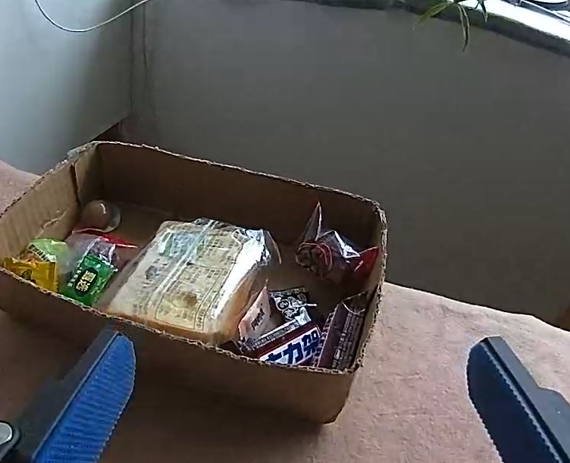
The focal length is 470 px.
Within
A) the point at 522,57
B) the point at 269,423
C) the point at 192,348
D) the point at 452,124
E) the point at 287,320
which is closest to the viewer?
the point at 192,348

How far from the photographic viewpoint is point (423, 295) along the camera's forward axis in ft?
1.234

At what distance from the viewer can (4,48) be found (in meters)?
0.509

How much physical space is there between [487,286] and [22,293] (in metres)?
0.833

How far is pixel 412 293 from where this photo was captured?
37.7 cm

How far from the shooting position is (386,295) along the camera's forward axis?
0.372m

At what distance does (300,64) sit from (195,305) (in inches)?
22.31

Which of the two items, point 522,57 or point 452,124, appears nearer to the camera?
point 522,57

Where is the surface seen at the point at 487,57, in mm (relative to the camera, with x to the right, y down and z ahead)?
(312, -268, 639)

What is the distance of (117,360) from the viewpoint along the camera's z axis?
0.341ft

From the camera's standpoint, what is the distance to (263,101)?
2.593ft

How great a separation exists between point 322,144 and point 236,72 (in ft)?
0.641

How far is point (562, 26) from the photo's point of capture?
28.49 inches

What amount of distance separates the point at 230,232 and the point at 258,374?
4.90 inches

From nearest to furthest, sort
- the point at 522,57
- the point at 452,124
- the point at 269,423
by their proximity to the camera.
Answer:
1. the point at 269,423
2. the point at 522,57
3. the point at 452,124

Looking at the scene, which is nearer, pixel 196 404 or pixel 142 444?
pixel 142 444

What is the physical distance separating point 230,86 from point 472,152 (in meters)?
0.432

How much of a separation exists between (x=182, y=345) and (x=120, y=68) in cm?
71.4

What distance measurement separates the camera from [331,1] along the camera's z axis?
26.00 inches

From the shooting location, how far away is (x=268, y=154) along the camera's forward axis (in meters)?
0.846

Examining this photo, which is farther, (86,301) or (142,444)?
(86,301)

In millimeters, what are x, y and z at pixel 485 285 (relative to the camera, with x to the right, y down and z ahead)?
(398, 110, 868)

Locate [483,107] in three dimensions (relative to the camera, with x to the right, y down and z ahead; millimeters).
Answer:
(318, -197, 685)
